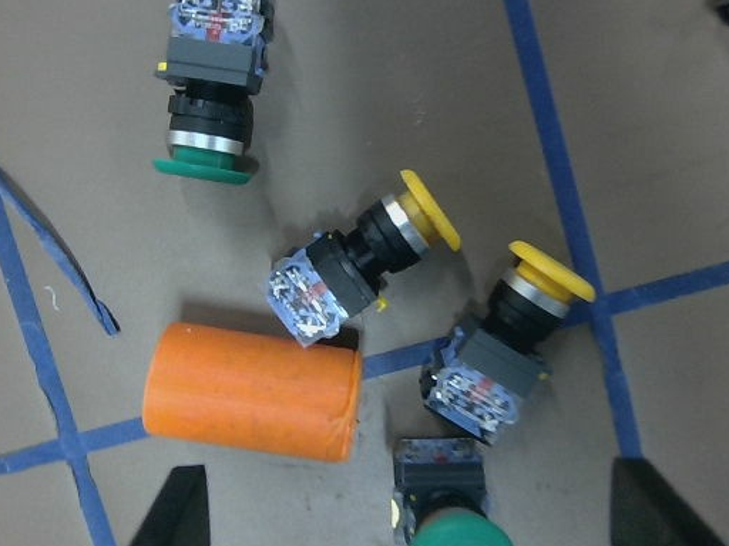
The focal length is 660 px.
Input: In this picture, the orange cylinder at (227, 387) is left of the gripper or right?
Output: Left.
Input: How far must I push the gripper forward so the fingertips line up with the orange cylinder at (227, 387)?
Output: Roughly 88 mm.
